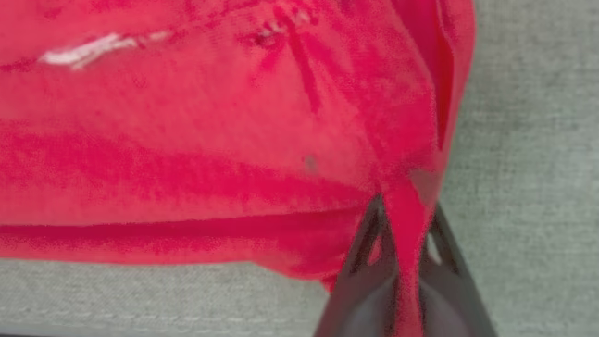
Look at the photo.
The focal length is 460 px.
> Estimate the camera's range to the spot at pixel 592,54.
It's 3.4 inches away.
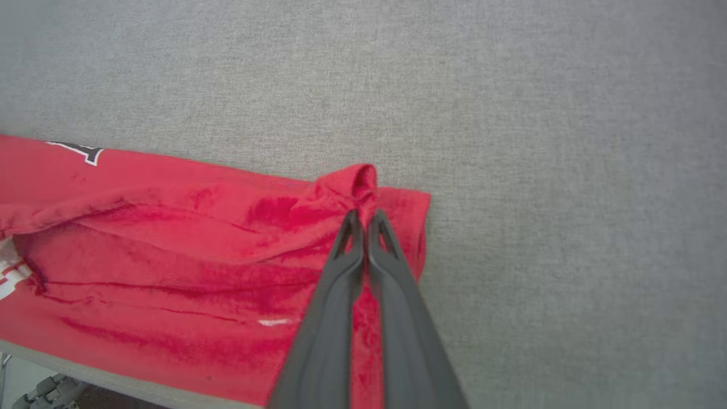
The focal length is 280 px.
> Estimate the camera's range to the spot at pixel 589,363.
It's 5.3 inches away.
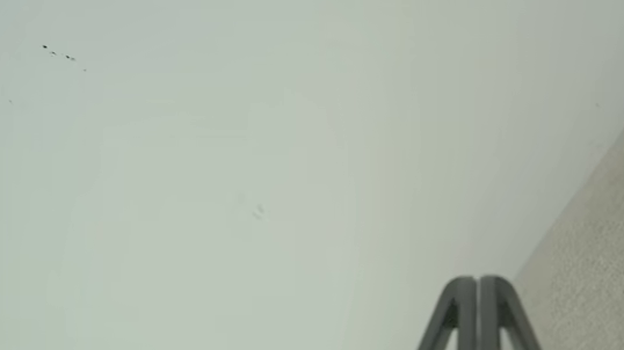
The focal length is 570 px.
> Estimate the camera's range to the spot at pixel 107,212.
It's 30.8 inches away.
